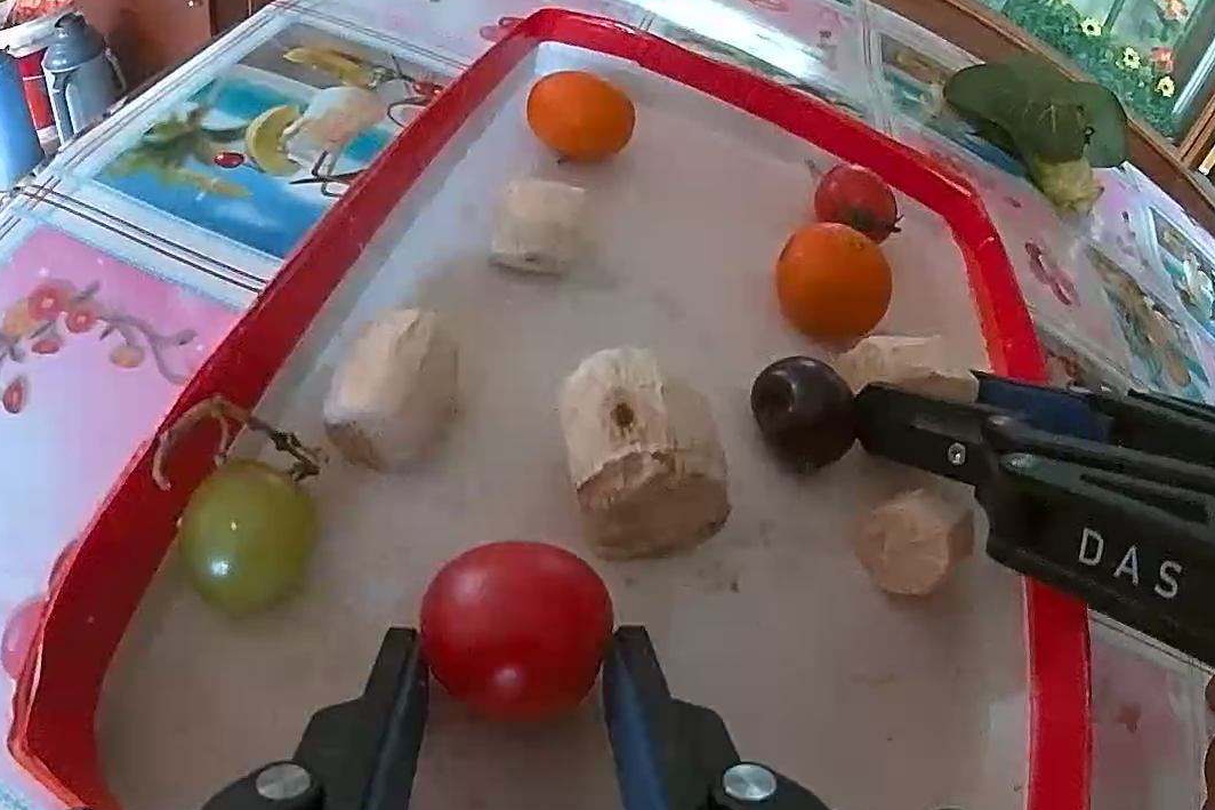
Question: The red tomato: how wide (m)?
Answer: 0.031 m

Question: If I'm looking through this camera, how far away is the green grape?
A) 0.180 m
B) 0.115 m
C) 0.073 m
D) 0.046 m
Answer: B

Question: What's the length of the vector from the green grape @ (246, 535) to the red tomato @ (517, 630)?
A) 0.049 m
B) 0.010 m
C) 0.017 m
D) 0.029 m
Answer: A

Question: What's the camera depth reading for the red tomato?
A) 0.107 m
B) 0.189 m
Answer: A

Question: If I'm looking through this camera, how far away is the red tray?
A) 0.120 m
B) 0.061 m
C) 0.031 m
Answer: A

